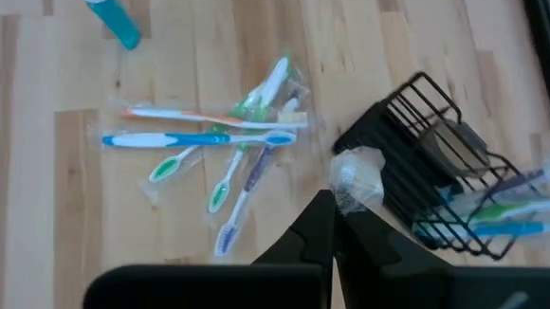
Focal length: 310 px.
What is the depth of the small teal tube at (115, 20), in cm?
27.1
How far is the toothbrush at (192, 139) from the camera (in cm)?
29.4
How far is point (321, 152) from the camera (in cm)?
33.6
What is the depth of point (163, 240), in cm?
28.9
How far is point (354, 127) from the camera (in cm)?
32.9
